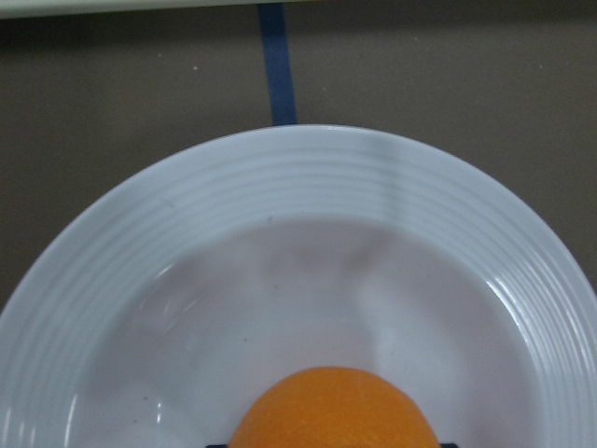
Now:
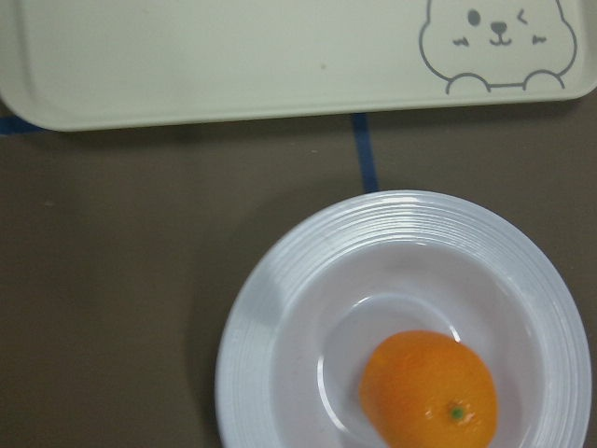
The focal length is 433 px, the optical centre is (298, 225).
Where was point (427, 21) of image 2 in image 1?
out of view
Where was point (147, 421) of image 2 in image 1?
out of view
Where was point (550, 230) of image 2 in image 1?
[573, 202]
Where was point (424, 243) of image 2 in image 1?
[358, 219]
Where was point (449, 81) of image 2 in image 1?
out of view
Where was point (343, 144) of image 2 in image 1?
[244, 58]
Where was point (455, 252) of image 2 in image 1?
[409, 235]
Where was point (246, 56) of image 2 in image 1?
out of view
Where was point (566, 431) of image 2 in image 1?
out of view
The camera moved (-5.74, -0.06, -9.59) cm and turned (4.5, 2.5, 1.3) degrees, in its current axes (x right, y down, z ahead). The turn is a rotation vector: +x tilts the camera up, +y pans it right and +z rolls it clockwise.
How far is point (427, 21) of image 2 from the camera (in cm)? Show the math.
In image 1: out of view, so can't triangulate
Depth by eye ≈ 27.5 cm
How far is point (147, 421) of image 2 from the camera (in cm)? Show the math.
In image 1: out of view, so can't triangulate
Depth by eye ≈ 24.2 cm
